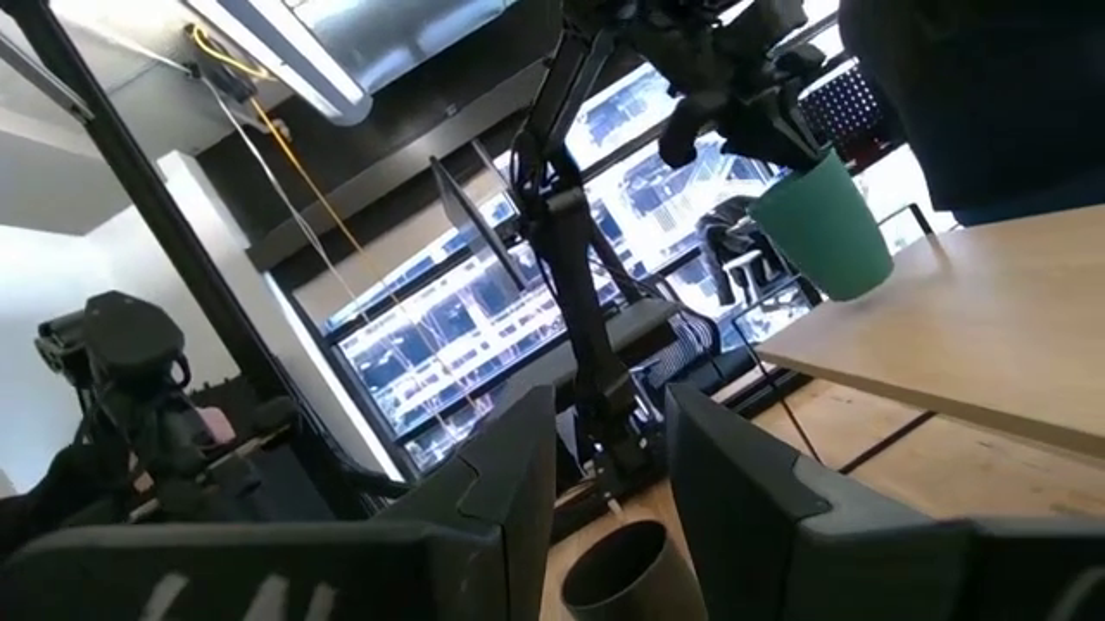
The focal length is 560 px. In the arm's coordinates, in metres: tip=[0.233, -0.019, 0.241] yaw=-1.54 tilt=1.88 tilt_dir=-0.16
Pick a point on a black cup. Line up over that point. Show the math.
Black cup: at (618, 570)
Going straight down, the gripper lands: below the picture
Offset right in the picture ~ -0.055 m
Offset up in the picture ~ 0.254 m
Picture right, in the arm's axes = (cos(yaw), sin(yaw)) = (cos(-1.54), sin(-1.54)) = (0.031, -1.000)
Picture up, in the arm's axes = (-sin(yaw), cos(yaw)) = (1.000, 0.031)
Move = offset right * picture right + offset up * picture up = -0.055 * (0.031, -1.000) + 0.254 * (1.000, 0.031) = (0.252, 0.063) m
Goal = tip + move = (0.233, -0.019) + (0.252, 0.063) = (0.485, 0.044) m
Distance to move = sqrt(0.252**2 + 0.063**2) = 0.260 m
Lined up before moving (within 0.02 m)? 0.260 >= 0.02, so no
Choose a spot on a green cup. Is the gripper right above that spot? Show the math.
Green cup: at (812, 214)
Going straight down, the gripper lands: below the picture
Offset right in the picture ~ 0.197 m
Offset up in the picture ~ 0.307 m
Picture right, in the arm's axes = (cos(yaw), sin(yaw)) = (cos(-1.54), sin(-1.54)) = (0.031, -1.000)
Picture up, in the arm's axes = (-sin(yaw), cos(yaw)) = (1.000, 0.031)
Move = offset right * picture right + offset up * picture up = 0.197 * (0.031, -1.000) + 0.307 * (1.000, 0.031) = (0.313, -0.187) m
Goal = tip + move = (0.233, -0.019) + (0.313, -0.187) = (0.546, -0.206) m
Distance to move = sqrt(0.313**2 + (-0.187)**2) = 0.365 m
Lined up (within 0.02 m)? 0.365 >= 0.02, so no
